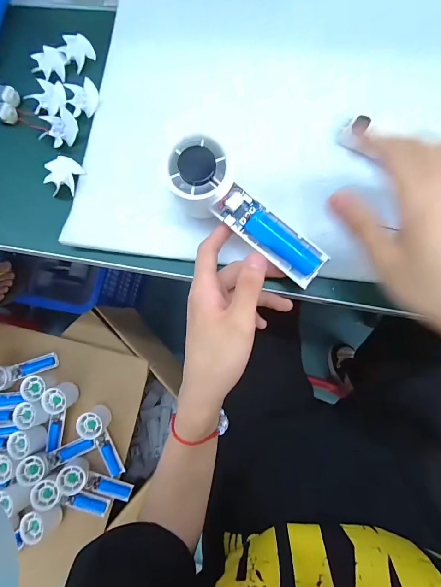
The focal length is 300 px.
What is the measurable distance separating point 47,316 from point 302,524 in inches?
42.57

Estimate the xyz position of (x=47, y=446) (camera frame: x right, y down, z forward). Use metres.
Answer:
(-0.390, 0.344, 0.673)

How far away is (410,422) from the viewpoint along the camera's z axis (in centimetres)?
39.1

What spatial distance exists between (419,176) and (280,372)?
356mm

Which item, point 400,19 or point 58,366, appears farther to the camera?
point 58,366

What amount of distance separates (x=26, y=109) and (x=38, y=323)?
0.898 meters

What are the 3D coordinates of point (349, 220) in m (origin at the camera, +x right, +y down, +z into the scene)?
(0.092, -0.053, 0.214)

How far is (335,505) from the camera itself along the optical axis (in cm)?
40.4

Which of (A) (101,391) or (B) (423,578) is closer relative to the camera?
(B) (423,578)

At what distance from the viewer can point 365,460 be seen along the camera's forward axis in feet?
1.348

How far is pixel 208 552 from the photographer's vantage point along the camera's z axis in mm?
374

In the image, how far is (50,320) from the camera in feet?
3.608

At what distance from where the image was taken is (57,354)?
0.725 metres

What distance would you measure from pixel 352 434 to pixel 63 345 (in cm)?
65.4

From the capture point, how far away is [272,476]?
437 mm

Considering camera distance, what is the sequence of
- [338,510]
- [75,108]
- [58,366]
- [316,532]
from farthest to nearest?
[58,366], [338,510], [75,108], [316,532]

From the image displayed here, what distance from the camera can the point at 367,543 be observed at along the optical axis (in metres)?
0.253

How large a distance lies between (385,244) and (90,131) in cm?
30.5

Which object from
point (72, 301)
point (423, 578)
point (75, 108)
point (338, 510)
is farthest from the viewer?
point (72, 301)

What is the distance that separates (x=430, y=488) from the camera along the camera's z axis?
36.1 centimetres

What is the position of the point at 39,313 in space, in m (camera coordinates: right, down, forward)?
(-0.641, 0.070, 1.061)

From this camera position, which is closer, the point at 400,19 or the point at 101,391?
the point at 400,19

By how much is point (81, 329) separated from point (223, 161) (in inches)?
25.01
